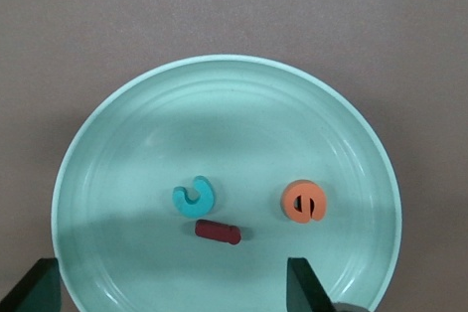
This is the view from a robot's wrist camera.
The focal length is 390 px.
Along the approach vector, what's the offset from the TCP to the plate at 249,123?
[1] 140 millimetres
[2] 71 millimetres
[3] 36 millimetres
2

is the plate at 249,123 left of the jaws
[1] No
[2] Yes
1

